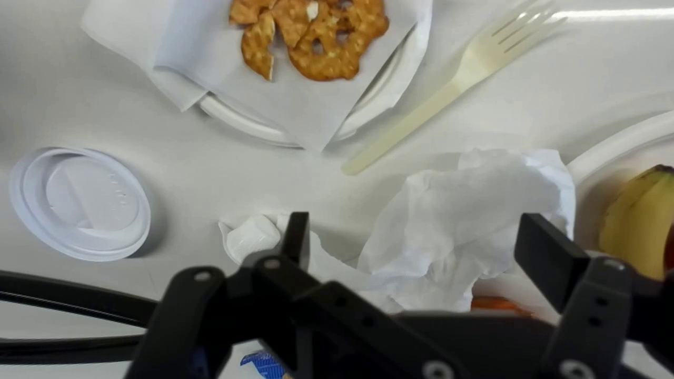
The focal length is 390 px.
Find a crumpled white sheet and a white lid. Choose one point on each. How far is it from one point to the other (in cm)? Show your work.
Crumpled white sheet: pixel (453, 220), depth ≈ 22.2 cm
White lid: pixel (78, 205), depth ≈ 28.5 cm
Gap in the image plane ≈ 25.7 cm
Depth gap = 28.5 - 22.2 = 6.3 cm
Total distance = √(gap in the image plane² + depth gap²) = √(25.7² + 6.3²) = 26.5 cm
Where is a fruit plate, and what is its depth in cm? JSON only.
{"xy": [622, 140], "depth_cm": 22.7}
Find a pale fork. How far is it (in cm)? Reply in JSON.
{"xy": [422, 113], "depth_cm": 23.5}
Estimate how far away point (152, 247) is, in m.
0.305
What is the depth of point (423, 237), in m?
0.223
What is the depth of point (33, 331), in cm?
36.1
